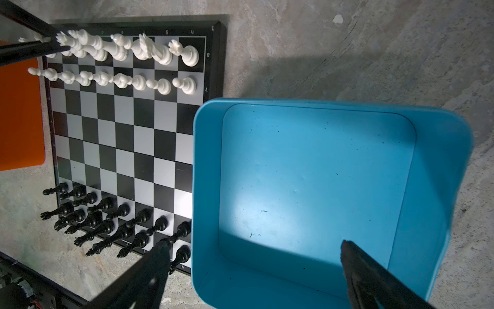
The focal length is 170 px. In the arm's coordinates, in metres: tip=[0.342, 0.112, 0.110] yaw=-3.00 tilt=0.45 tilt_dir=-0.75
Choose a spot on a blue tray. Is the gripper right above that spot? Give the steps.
Blue tray: at (311, 175)
Spot straight below the gripper: (278, 189)
Offset right in the image ≈ 0.033 m
Offset up in the image ≈ 0.018 m
Image right, in the arm's axes = (cos(yaw), sin(yaw)) = (cos(-3.00), sin(-3.00)) = (-0.990, -0.141)
Image up, in the arm's axes = (-sin(yaw), cos(yaw)) = (0.141, -0.990)
Move = offset right × image right + offset up × image up = 0.033 × (-0.990, -0.141) + 0.018 × (0.141, -0.990) = (-0.030, -0.022) m
Goal = tip + move = (0.342, 0.112) + (-0.030, -0.022) = (0.312, 0.090) m
Distance to move = √((-0.030)² + (-0.022)²) = 0.037 m
Lined up (within 0.02 m)? 0.037 ≥ 0.02, so no
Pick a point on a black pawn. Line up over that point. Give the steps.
Black pawn: at (62, 188)
Spot straight below the gripper: (278, 189)
Offset right in the image ≈ -0.331 m
Offset up in the image ≈ -0.024 m
Image right, in the arm's axes = (cos(yaw), sin(yaw)) = (cos(-3.00), sin(-3.00)) = (-0.990, -0.141)
Image up, in the arm's axes = (-sin(yaw), cos(yaw)) = (0.141, -0.990)
Move = offset right × image right + offset up × image up = -0.331 × (-0.990, -0.141) + (-0.024) × (0.141, -0.990) = (0.324, 0.070) m
Goal = tip + move = (0.342, 0.112) + (0.324, 0.070) = (0.666, 0.182) m
Distance to move = √(0.324² + 0.070²) = 0.331 m
Lined up before the move (within 0.02 m)? 0.331 ≥ 0.02, so no
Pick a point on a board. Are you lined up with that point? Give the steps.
Board: at (122, 138)
Spot straight below the gripper: (278, 189)
Offset right in the image ≈ -0.202 m
Offset up in the image ≈ 0.050 m
Image right, in the arm's axes = (cos(yaw), sin(yaw)) = (cos(-3.00), sin(-3.00)) = (-0.990, -0.141)
Image up, in the arm's axes = (-sin(yaw), cos(yaw)) = (0.141, -0.990)
Move = offset right × image right + offset up × image up = -0.202 × (-0.990, -0.141) + 0.050 × (0.141, -0.990) = (0.207, -0.021) m
Goal = tip + move = (0.342, 0.112) + (0.207, -0.021) = (0.549, 0.091) m
Distance to move = √(0.207² + (-0.021)²) = 0.208 m
Lined up (within 0.02 m)? 0.208 ≥ 0.02, so no
